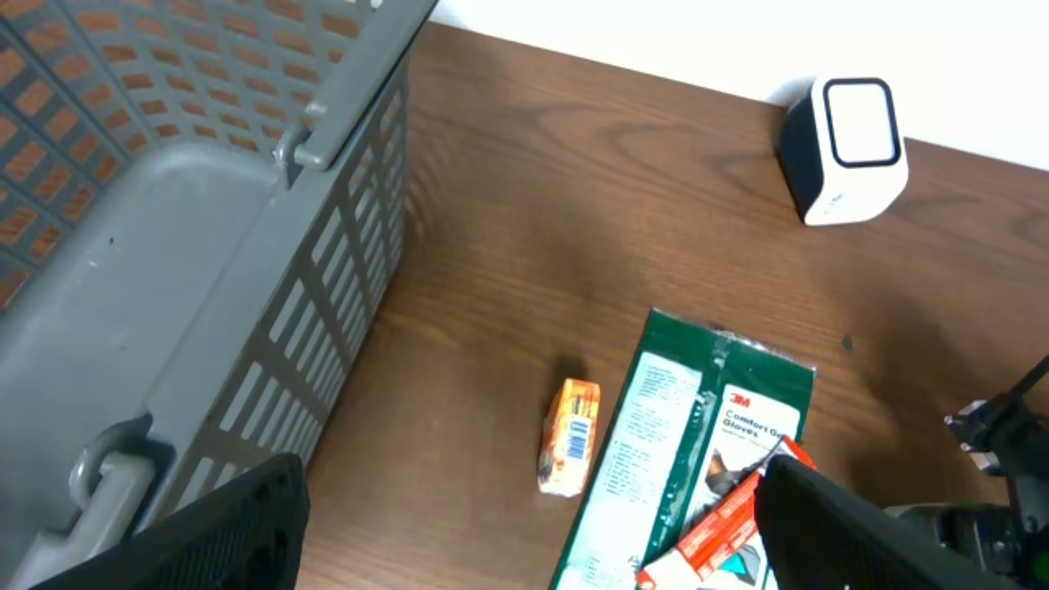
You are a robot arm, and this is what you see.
[request] the orange snack packet at (569, 425), width
Measure in cm.
[reply] 3.4 centimetres
[request] how long the orange snack packet at (569, 425) is (cm)?
[reply] 7.6 centimetres
